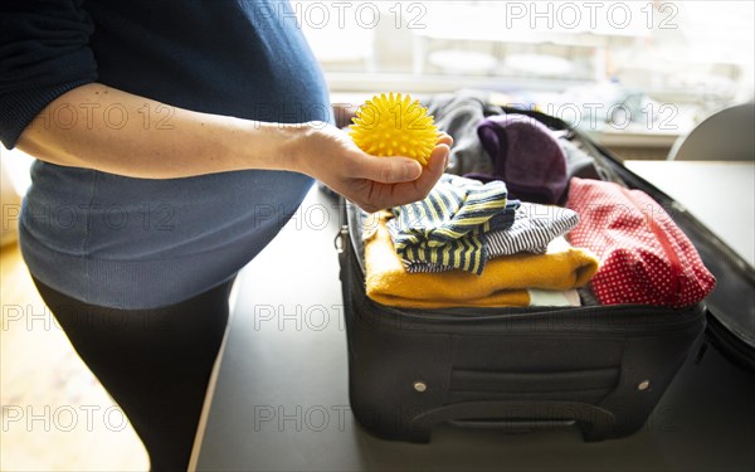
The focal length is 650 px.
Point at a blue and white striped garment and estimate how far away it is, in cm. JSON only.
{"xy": [515, 236], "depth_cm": 71.0}
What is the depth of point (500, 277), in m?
0.700
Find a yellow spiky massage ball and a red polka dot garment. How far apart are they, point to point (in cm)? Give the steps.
Yellow spiky massage ball: at (394, 127), depth ≈ 60.8 cm
Red polka dot garment: at (636, 247), depth ≈ 72.9 cm
Difference in the image plane ≈ 29.6 cm
Depth difference = 72.9 - 60.8 = 12.1 cm
Total distance = √(difference in the image plane² + depth difference²) = √(29.6² + 12.1²) = 32.0 cm
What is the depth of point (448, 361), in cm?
69.4
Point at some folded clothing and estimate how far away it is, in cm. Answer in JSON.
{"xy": [471, 285], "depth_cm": 69.5}
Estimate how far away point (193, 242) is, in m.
0.697
